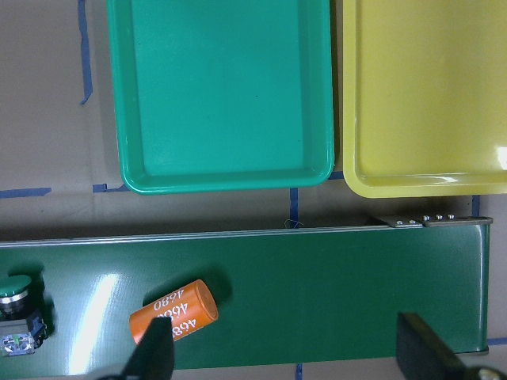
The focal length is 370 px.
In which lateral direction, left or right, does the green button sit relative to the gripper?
left

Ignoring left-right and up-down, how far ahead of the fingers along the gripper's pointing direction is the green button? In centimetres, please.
21.9 centimeters

